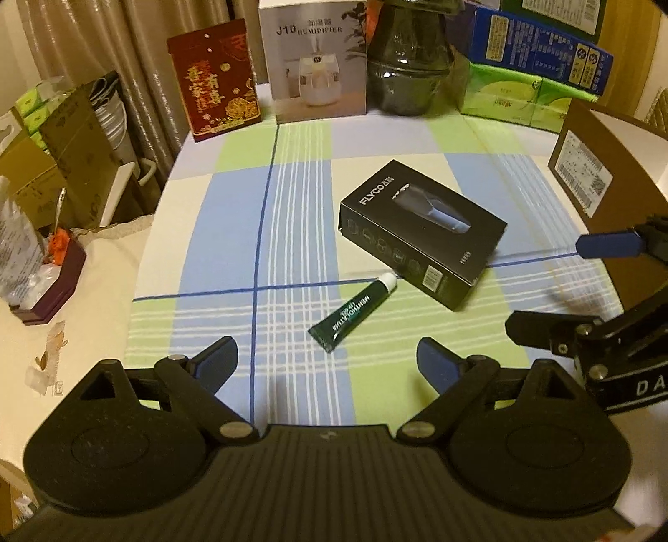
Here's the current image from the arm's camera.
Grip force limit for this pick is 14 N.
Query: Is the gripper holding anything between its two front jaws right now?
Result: No, nothing gripped.
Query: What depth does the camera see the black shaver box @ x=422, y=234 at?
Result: approximately 22.8 cm
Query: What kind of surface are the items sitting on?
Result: They're on a table covered with a blue, green and white plaid cloth.
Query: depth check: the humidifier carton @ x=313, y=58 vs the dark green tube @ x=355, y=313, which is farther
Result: the humidifier carton
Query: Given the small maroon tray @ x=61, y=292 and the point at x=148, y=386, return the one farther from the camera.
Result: the small maroon tray @ x=61, y=292
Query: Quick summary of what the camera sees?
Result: Black gripper jaws are open over a table holding a small dark tube, a black FLYCO box and various other packages, with more clutter off to the left.
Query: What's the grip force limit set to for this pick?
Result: The grip force limit is 14 N.
